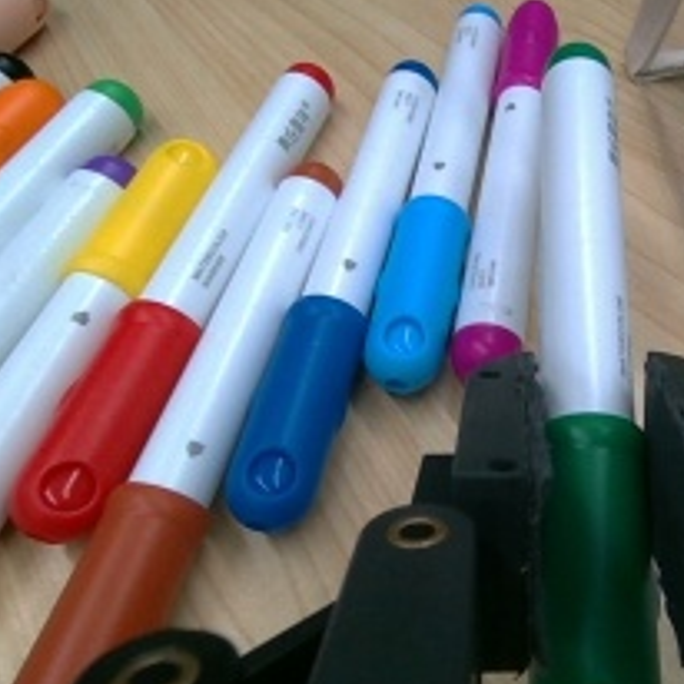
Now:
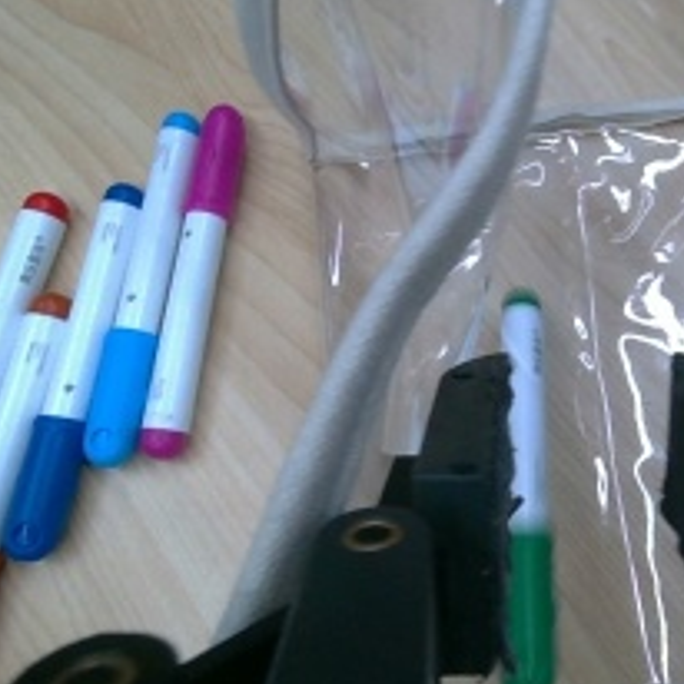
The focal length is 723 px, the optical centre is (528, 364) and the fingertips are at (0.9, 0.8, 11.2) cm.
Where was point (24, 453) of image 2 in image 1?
[272, 350]
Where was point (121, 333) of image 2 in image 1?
[427, 201]
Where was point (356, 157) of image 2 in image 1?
out of view
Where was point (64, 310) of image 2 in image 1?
[336, 180]
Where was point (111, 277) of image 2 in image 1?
[403, 147]
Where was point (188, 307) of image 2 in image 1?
[518, 180]
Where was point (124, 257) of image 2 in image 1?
[419, 129]
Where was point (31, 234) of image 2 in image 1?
[296, 96]
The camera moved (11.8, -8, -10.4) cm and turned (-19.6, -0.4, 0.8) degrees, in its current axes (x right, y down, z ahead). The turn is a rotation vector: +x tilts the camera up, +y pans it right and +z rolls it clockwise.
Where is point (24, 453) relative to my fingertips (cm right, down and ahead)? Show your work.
In image 1: (272, 350)
Lens distortion: small
With the camera's turn undone = (272, 350) rotated by (19.6, 0.4, -0.8) degrees = (259, 95)
Disparity in y = 95 - 453 = -358 px
Pixels from centre = 95 - 364 = -269 px
Depth = (focal length · move down - pixels from centre · move ahead) / disparity = (723 · (-8) - (-269) · (-10.4)) / (-358) = (-5784 - 2797.6) / (-358) = -8581.6 / (-358) = 24.0 cm
Right of the camera ≈ -16.9 cm
Down from the camera ≈ 3.0 cm
Offset = (right, down, depth) - fingertips = (-16.9, 3.0, 24.0) - (0.9, 0.8, 11.2) = (-17.8, 2.2, 12.8) cm
Between the fingers? no
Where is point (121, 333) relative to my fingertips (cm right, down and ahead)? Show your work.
In image 1: (427, 201)
Lens distortion: small
With the camera's turn undone = (427, 201) rotated by (19.6, 0.4, -0.8) degrees = (413, -91)
Disparity in y = -91 - 333 = -424 px
Pixels from centre = -91 - 364 = -455 px
Depth = (focal length · move down - pixels from centre · move ahead) / disparity = (723 · (-8) - (-455) · (-10.4)) / (-424) = (-5784 - 4732) / (-424) = -10516 / (-424) = 24.8 cm
Right of the camera = (x - centre x) · depth / focal length = (121 - 528) · 24.8 / 723 = -14.0 cm
Down from the camera = (y - centre y) · depth / focal length = (333 - 364) · 24.8 / 723 = -1.1 cm
Offset = (right, down, depth) - fingertips = (-14.0, -1.1, 24.8) - (0.9, 0.8, 11.2) = (-14.9, -1.9, 13.6) cm
Between the fingers? no
